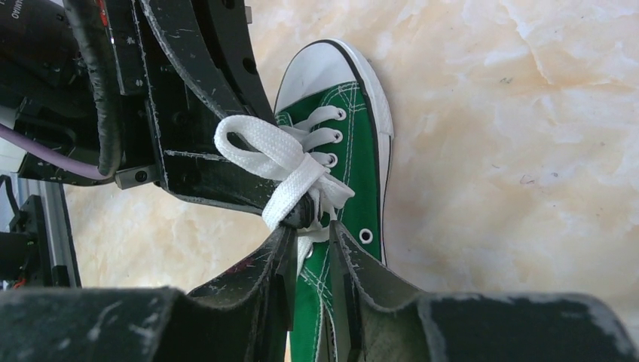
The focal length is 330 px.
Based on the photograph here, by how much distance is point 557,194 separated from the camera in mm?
174

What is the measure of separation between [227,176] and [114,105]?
60mm

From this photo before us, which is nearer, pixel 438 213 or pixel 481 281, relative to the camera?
pixel 481 281

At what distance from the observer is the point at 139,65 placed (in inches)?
5.70

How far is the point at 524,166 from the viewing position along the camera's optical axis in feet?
0.61

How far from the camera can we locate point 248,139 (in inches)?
5.15

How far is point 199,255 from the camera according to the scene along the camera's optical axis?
0.30 m

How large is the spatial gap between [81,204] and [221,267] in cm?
28.7

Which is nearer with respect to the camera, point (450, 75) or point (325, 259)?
point (325, 259)

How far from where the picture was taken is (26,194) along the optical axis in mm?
520

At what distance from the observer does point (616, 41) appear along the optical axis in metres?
0.18

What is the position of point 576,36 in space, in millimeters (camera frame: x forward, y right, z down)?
(190, 151, -86)

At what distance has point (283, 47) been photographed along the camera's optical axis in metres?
0.31

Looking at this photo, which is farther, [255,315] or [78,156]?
[78,156]

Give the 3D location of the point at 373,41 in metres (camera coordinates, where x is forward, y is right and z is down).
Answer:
(0.262, 0.043, -0.115)

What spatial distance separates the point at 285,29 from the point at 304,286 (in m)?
0.25

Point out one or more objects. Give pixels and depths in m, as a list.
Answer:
- shoe being tied (348,170): 0.187 m

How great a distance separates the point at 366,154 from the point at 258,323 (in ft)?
0.52
